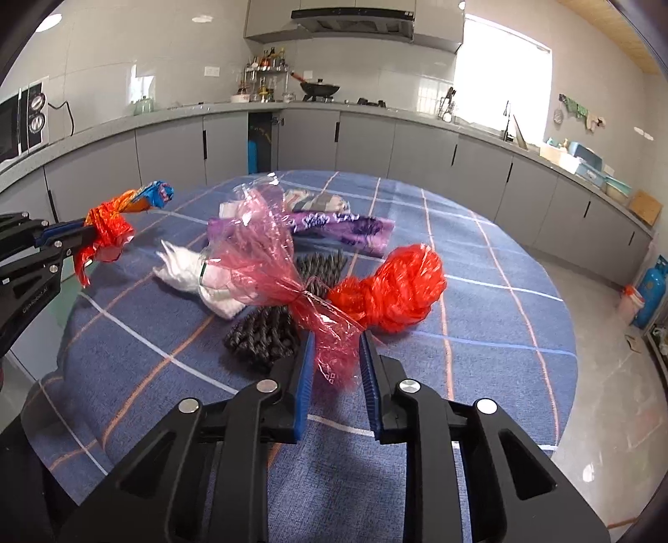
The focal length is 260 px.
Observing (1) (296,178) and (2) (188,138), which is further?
(2) (188,138)

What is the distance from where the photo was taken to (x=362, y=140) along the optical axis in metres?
1.622

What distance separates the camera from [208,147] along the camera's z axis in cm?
108.1

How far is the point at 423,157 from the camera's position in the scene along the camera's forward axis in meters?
1.574

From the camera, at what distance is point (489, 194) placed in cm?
156.1

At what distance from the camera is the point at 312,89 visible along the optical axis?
5.312 feet

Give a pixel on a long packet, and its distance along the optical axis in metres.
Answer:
(342,228), 0.272 metres

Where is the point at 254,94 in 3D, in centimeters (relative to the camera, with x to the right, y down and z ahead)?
(-73.6, -165.7, 186.9)

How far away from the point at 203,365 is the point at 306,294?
0.290 ft

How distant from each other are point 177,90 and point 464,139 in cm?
199.3

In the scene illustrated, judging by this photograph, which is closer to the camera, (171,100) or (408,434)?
(408,434)

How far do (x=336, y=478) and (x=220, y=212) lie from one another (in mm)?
298

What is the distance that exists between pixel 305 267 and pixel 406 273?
0.269ft

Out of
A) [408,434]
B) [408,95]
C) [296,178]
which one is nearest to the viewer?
[408,434]

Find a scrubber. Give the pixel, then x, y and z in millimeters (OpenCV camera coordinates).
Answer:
(266, 334), at (-41, 37, 151)

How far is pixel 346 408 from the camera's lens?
134mm

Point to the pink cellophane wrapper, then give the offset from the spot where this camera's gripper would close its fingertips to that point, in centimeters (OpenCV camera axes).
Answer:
[266,259], offset (-3.4, -4.4, -0.4)

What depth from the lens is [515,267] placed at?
0.929ft

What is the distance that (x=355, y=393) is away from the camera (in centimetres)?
14.3

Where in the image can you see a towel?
[196, 280]

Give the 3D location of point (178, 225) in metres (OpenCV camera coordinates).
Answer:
(-0.208, -0.065, 0.296)
